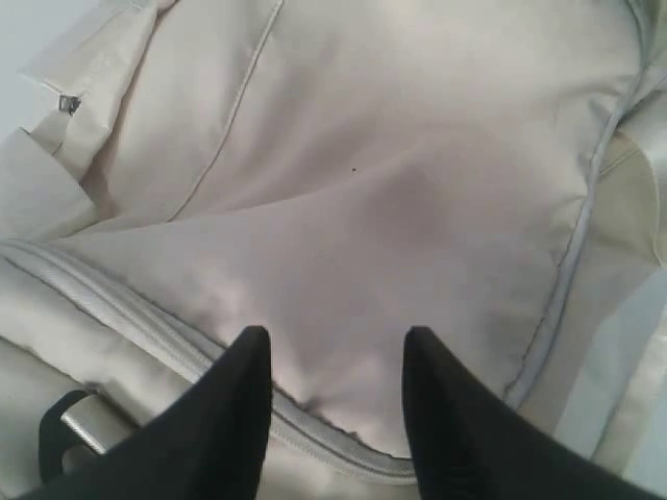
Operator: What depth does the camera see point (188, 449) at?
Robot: The camera is 0.070 m from point (188, 449).
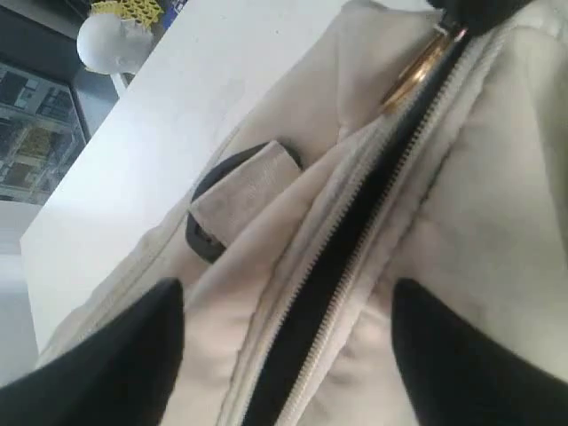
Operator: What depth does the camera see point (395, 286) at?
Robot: The camera is 0.115 m from point (395, 286).
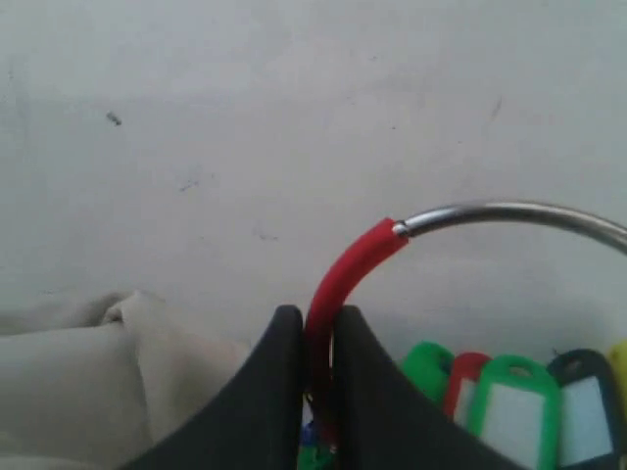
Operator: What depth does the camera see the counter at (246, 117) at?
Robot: The camera is 0.190 m from the counter at (246, 117).
